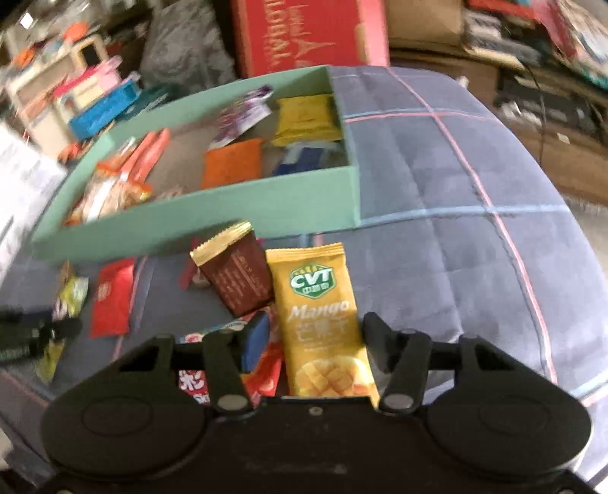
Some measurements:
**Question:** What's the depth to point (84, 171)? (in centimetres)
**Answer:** Somewhere near 30.8 cm.

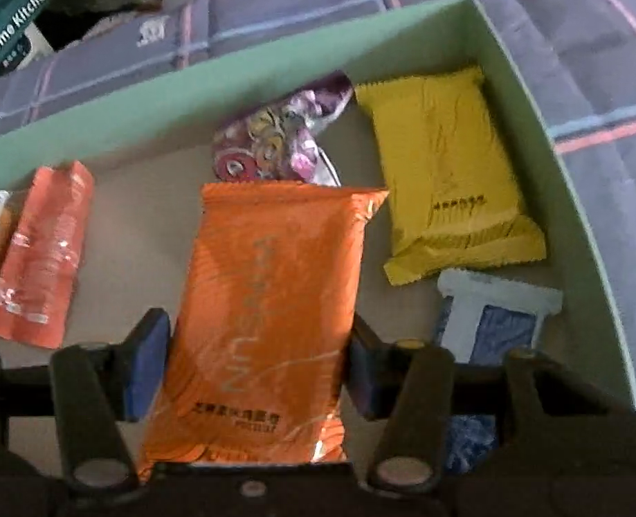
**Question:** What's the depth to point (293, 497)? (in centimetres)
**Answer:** Somewhere near 5.5 cm.

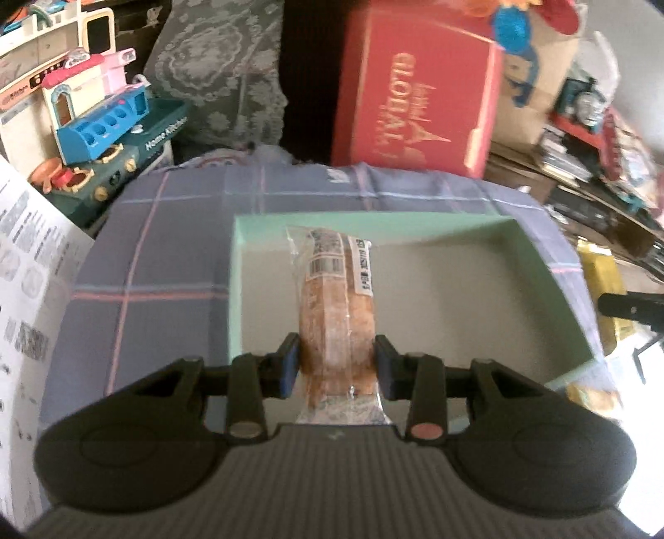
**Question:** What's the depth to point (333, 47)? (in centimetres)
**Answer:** Somewhere near 61.0 cm.

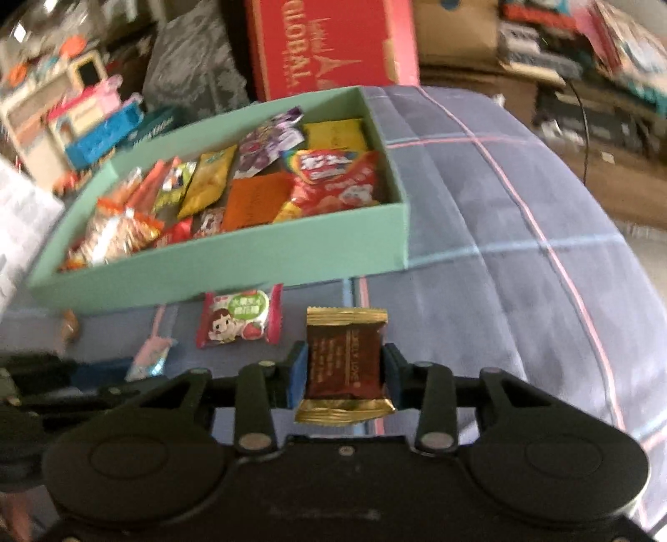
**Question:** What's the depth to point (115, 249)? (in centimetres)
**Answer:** Somewhere near 21.4 cm.

